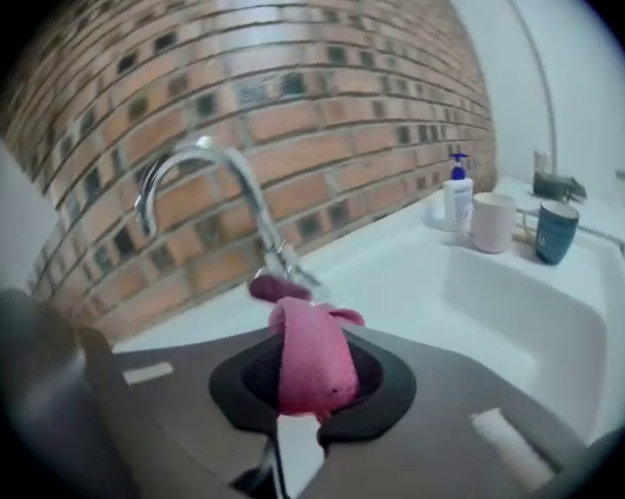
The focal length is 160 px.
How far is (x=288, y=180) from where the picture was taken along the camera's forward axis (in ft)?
0.798

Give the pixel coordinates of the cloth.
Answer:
[311,358]

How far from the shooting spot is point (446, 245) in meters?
0.250

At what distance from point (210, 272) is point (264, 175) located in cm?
18.7

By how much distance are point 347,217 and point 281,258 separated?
0.168 meters

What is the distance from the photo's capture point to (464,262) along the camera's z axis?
206mm

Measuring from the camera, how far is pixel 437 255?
24.3 centimetres

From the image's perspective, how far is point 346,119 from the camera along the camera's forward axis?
23.3cm

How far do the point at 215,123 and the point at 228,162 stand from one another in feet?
0.373

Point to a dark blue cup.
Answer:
(555, 231)

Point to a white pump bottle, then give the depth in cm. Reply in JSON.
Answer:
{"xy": [458, 191], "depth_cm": 23.5}

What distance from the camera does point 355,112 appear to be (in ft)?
0.761

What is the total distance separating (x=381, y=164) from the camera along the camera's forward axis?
0.944ft

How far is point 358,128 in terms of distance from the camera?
0.245 metres

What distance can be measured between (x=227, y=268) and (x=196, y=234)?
0.251 ft

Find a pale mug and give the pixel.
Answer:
[493, 222]

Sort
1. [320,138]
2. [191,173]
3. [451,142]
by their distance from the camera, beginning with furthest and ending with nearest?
1. [451,142]
2. [320,138]
3. [191,173]

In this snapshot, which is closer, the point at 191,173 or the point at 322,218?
the point at 191,173

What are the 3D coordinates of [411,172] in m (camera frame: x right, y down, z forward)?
(0.241, -0.190, 0.321)

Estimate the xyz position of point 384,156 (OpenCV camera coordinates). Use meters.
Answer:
(0.150, -0.197, 0.284)

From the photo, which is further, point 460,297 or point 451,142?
point 451,142
